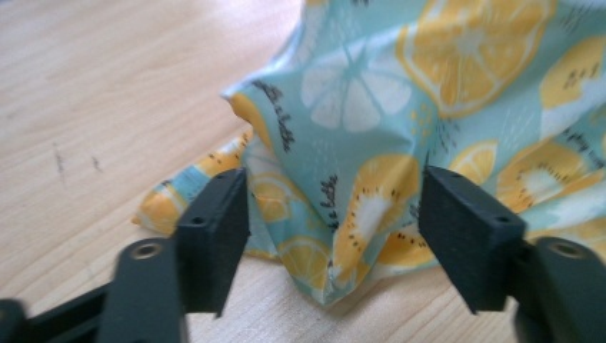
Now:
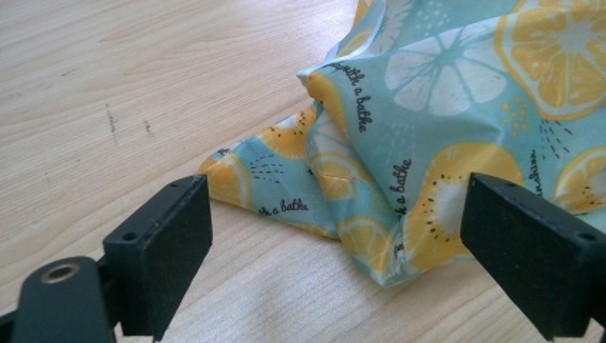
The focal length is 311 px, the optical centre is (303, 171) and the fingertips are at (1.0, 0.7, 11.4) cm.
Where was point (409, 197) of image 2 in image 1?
[340, 212]
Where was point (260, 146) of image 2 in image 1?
[198, 176]
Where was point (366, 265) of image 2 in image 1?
[306, 285]
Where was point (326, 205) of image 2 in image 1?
[266, 227]
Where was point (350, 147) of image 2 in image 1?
[282, 167]
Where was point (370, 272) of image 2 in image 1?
[311, 291]
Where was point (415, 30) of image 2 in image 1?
[329, 41]
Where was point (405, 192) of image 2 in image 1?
[335, 207]
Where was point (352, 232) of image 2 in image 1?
[291, 252]
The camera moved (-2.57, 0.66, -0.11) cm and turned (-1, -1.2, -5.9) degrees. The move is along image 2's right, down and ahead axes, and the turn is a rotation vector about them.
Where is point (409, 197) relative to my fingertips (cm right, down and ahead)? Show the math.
In image 1: (340, 212)
Lens distortion: small
With the camera's turn undone = (340, 212) rotated by (1, 1.2, 5.9) degrees = (342, 211)
Parallax in x = 342 − 409 = -67 px
Pixels from centre = 342 − 303 = 39 px
Depth = (focal length × move right − pixels from centre × move ahead) / parallax = (311 × (-2.57) − 39 × (-0.11)) / (-67) = (-799.27 − (-4.29)) / (-67) = -794.98 / (-67) = 11.9 cm
Right of the camera = (x − centre x) × depth / focal length = (409 − 303) × 11.9 / 311 = 4.1 cm
Down from the camera = (y − centre y) × depth / focal length = (197 − 171) × 11.9 / 311 = 1.0 cm
Offset = (right, down, depth) − fingertips = (4.1, 1.0, 11.9) − (1.0, 0.7, 11.4) = (3.1, 0.3, 0.5) cm
If I closed now, would that point be between the fingertips? maybe
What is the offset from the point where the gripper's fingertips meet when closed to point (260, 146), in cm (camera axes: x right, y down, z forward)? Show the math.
In image 1: (198, 176)
Lens distortion: small
With the camera's turn undone = (198, 176) rotated by (1, 1.2, 5.9) degrees = (205, 160)
Parallax in x = 205 − 260 = -55 px
Pixels from centre = 205 − 303 = -98 px
Depth = (focal length × move right − pixels from centre × move ahead) / parallax = (311 × (-2.57) − (-98) × (-0.11)) / (-55) = (-799.27 − 10.78) / (-55) = -810.05 / (-55) = 14.7 cm
Right of the camera = (x − centre x) × depth / focal length = (260 − 303) × 14.7 / 311 = -2.0 cm
Down from the camera = (y − centre y) × depth / focal length = (146 − 171) × 14.7 / 311 = -1.2 cm
Offset = (right, down, depth) − fingertips = (-2.0, -1.2, 14.7) − (1.0, 0.7, 11.4) = (-3.0, -1.9, 3.3) cm
If I closed now, would that point be between the fingertips? no
